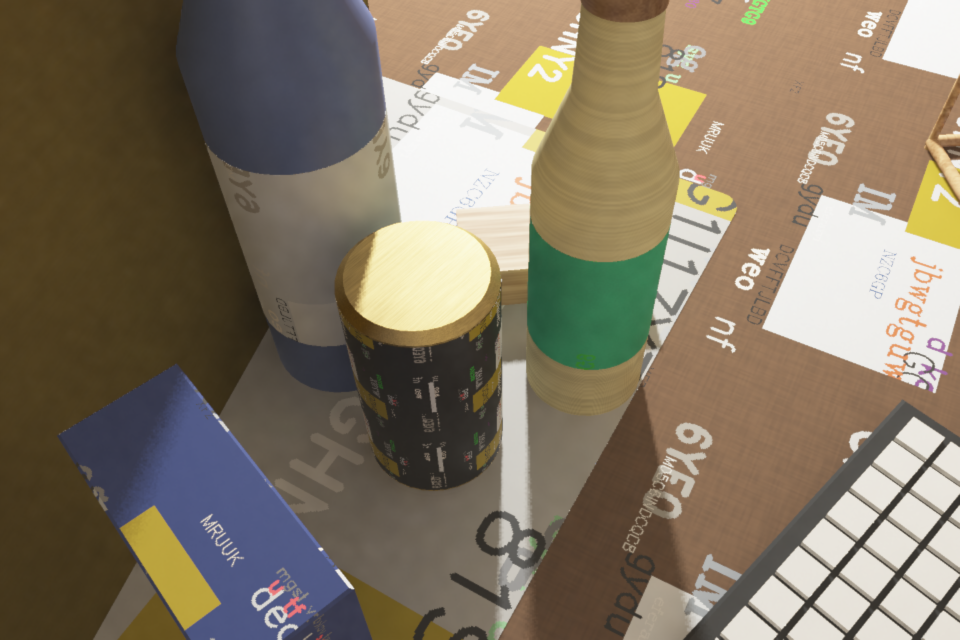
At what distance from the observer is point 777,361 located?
0.461m

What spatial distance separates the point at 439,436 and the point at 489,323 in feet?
0.211

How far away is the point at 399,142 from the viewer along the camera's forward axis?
58.0 cm

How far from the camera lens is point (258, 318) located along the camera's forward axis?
18.45 inches

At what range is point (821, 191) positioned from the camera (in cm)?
54.1

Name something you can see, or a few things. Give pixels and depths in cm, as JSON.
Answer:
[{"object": "can", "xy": [425, 350], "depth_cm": 32.7}]

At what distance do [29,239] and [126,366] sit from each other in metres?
0.083

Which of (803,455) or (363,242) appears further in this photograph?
(803,455)

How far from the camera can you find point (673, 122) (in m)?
0.586

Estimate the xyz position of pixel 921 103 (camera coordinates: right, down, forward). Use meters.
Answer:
(0.299, -0.147, 0.592)

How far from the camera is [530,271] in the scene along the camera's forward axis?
1.287ft

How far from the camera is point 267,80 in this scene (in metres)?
0.307

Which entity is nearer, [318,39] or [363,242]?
[318,39]

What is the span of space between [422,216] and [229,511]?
0.338 m

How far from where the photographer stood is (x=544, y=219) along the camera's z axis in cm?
35.3

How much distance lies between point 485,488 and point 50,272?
0.214m

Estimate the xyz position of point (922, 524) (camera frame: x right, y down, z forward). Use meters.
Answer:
(0.194, 0.090, 0.383)

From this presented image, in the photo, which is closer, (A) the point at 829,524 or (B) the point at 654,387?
(A) the point at 829,524
